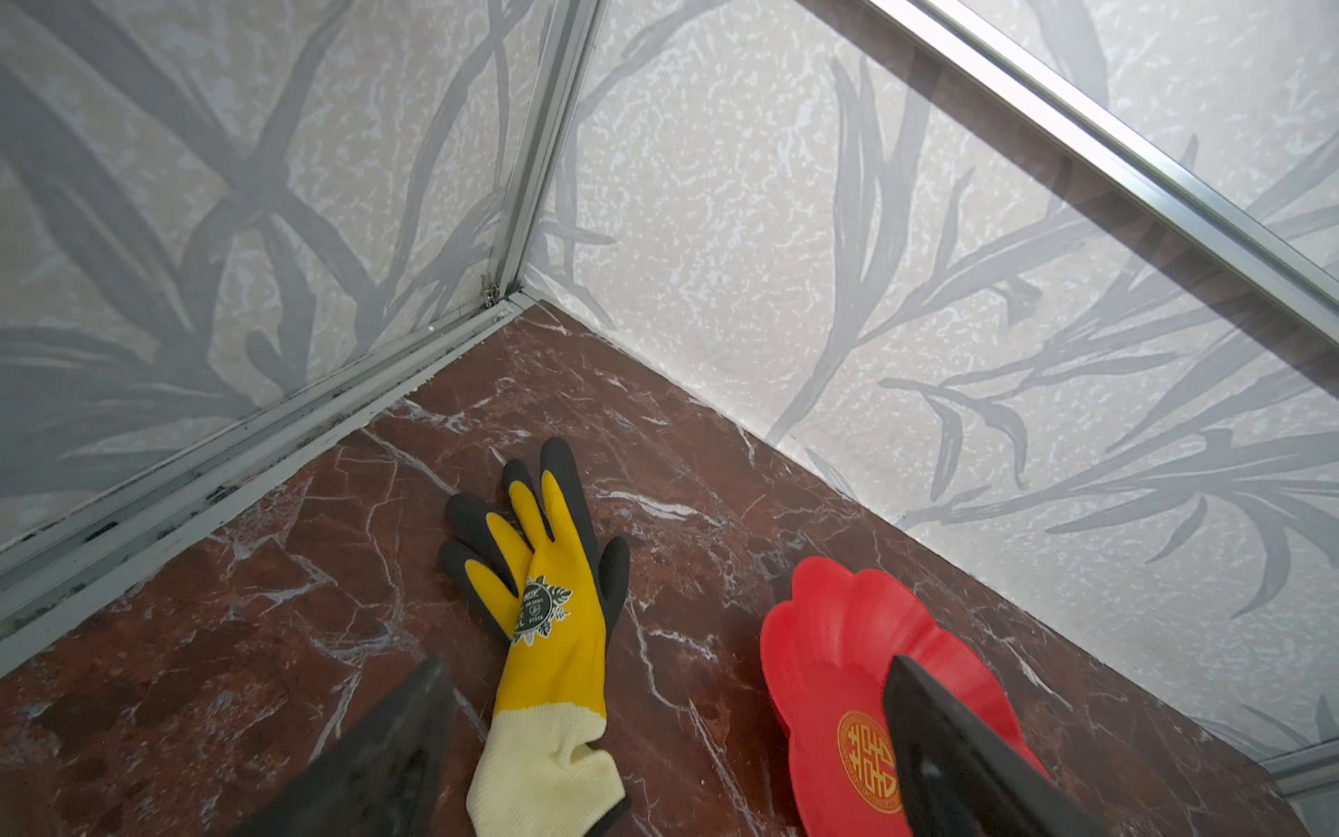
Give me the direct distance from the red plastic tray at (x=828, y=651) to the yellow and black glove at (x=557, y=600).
24.4 cm
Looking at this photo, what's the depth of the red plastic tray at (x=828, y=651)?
38.9 cm
